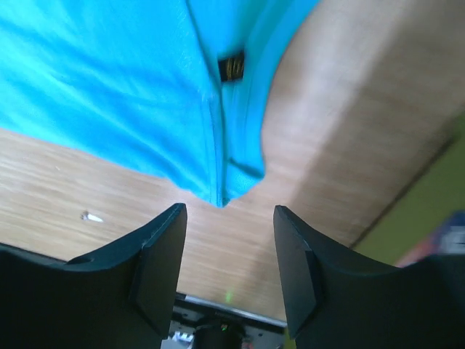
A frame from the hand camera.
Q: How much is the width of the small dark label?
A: Around 14 mm across.
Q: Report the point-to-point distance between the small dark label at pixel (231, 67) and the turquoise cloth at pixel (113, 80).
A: Straight line: 79 mm.
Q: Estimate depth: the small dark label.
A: Looks like 165 mm.
